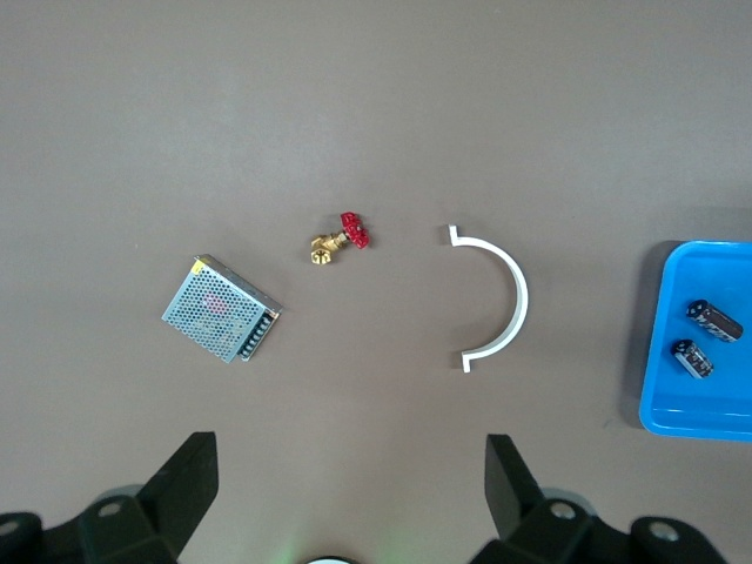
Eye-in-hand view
how far is the red-handled brass valve in front of gripper along the direction its pointing
Give it in mm. No need to be exact.
410
From what the wrist cam shows, up or down to be dead-on the red-handled brass valve?
up
